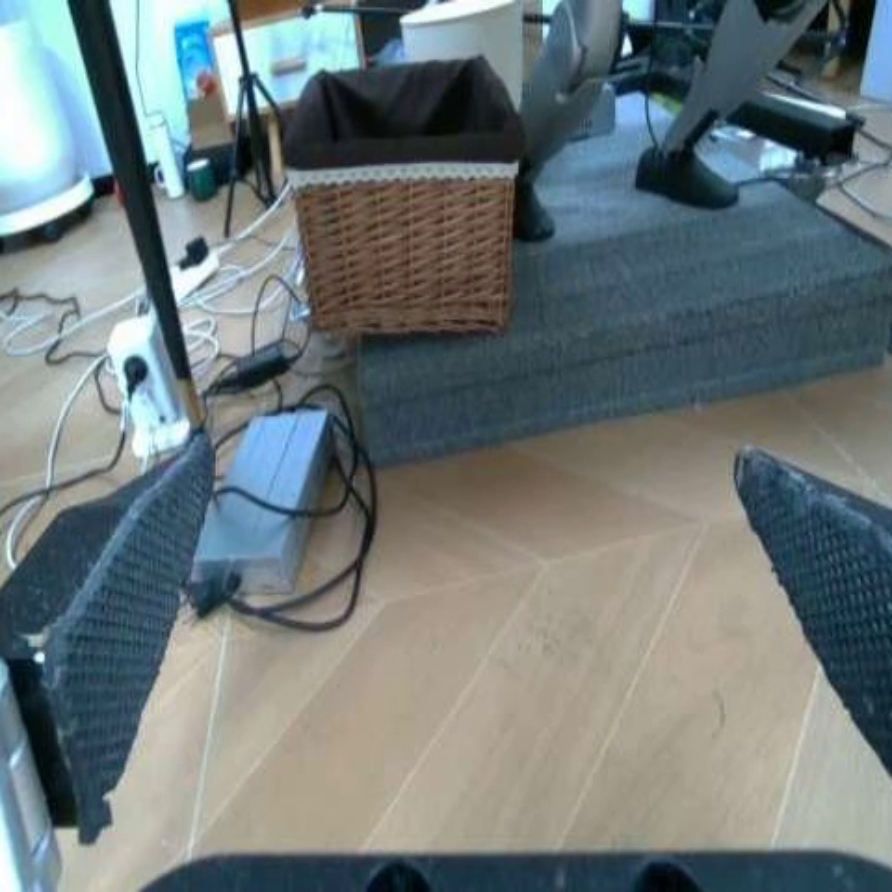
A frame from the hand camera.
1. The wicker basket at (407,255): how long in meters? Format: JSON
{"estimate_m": 0.287}
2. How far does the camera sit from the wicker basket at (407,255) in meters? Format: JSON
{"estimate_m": 0.847}
